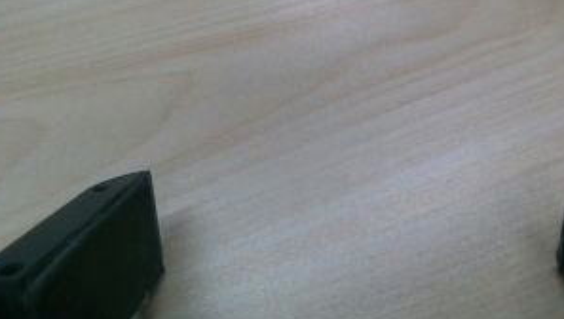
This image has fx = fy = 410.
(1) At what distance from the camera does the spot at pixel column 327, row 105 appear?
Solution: around 12.1 cm
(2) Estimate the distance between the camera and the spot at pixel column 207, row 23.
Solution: around 13.7 cm
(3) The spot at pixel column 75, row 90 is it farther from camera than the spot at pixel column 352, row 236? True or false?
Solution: true
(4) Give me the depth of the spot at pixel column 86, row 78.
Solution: around 13.1 cm
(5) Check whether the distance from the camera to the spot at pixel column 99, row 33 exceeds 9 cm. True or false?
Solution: true
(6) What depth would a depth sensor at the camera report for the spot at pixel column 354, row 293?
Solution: around 9.8 cm
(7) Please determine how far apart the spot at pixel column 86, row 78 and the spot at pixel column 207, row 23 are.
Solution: around 4.1 cm
